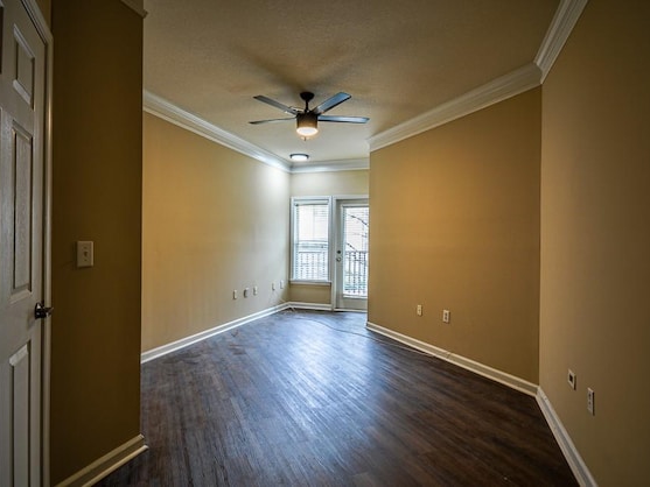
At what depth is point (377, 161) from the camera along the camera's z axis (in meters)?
4.86

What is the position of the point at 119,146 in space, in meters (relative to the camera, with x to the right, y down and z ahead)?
(-1.09, -0.52, 1.92)

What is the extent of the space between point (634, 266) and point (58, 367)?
2.46 metres

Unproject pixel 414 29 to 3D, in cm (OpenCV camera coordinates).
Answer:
(59, -141, 238)

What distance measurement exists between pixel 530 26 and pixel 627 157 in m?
1.33

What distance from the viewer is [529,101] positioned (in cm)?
288

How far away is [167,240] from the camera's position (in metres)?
3.81

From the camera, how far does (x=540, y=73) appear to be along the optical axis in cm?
276

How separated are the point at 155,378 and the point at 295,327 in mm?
2180

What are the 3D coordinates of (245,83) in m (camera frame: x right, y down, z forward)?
(-0.70, -1.42, 3.19)

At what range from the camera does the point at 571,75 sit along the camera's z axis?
7.04ft

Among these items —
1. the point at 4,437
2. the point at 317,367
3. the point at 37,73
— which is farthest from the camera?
the point at 317,367

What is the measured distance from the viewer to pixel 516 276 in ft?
9.84

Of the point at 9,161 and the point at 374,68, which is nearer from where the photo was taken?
the point at 9,161

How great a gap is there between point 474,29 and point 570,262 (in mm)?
1601

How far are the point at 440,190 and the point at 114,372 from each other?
3256 millimetres

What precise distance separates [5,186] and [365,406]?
243 cm

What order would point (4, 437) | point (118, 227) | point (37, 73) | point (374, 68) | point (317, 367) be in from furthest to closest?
point (317, 367)
point (374, 68)
point (118, 227)
point (37, 73)
point (4, 437)

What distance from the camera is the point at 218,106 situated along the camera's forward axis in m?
3.73

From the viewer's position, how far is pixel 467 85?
3.21 metres

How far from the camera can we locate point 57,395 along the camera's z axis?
63.3 inches

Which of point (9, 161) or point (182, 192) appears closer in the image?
point (9, 161)

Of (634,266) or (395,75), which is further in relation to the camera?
(395,75)
